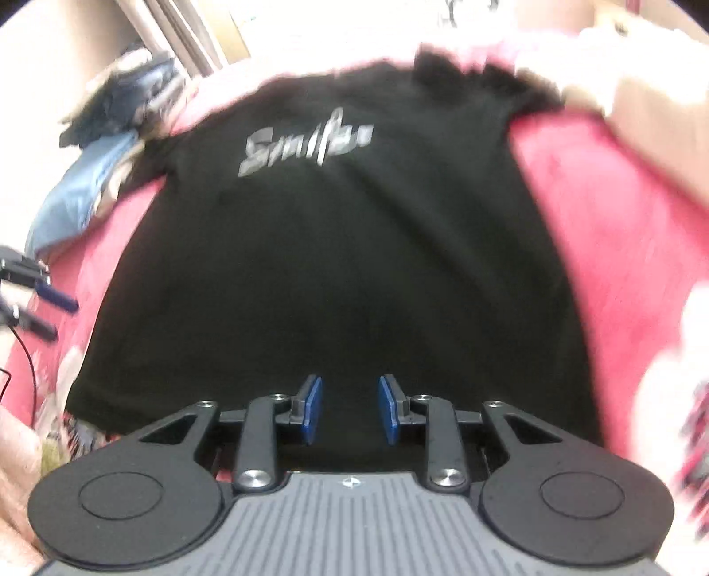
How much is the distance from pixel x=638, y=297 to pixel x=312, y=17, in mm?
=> 2432
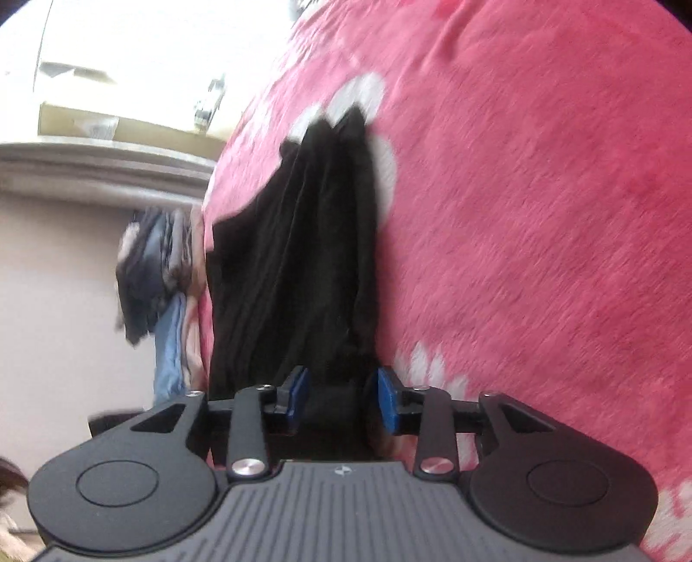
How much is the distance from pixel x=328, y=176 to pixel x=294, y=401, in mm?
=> 169
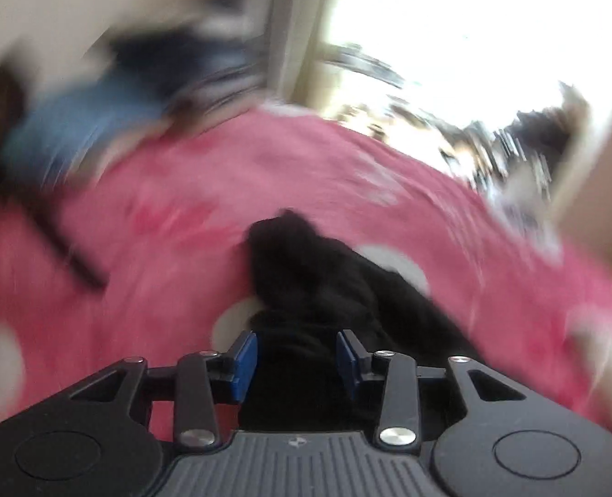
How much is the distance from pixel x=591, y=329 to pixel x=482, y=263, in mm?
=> 170
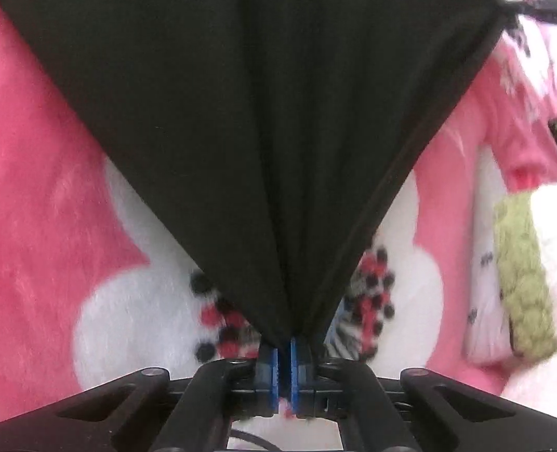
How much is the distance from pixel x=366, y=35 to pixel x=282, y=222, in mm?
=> 145
